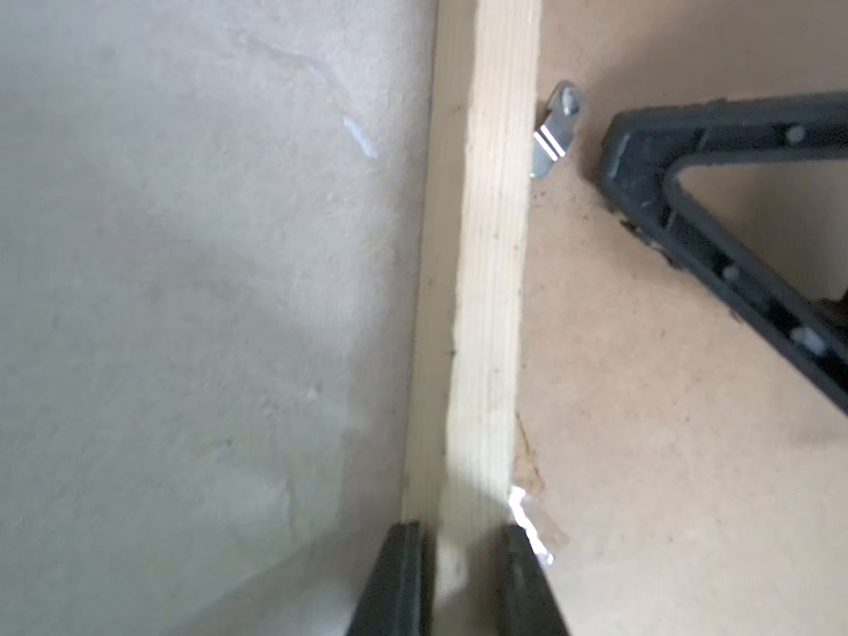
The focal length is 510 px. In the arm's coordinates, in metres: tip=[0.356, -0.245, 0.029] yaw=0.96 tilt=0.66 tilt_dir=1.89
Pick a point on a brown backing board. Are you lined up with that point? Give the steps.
Brown backing board: pixel (769, 583)
Where the gripper would land, going straight down: (426, 528)
Offset right in the picture ≈ 0.098 m
Offset up in the picture ≈ -0.029 m
Picture right, in the arm's axes = (cos(yaw), sin(yaw)) = (cos(0.96), sin(0.96)) = (0.574, 0.819)
Picture up, in the arm's axes = (-sin(yaw), cos(yaw)) = (-0.819, 0.574)
Move = offset right · picture right + offset up · picture up = 0.098 · (0.574, 0.819) + (-0.029) · (-0.819, 0.574) = (0.080, 0.064) m
Target = tip + move = (0.356, -0.245) + (0.080, 0.064) = (0.436, -0.181) m
Length of the move = √(0.080² + 0.064²) = 0.102 m
Lined up (within 0.02 m)? 0.102 ≥ 0.02, so no
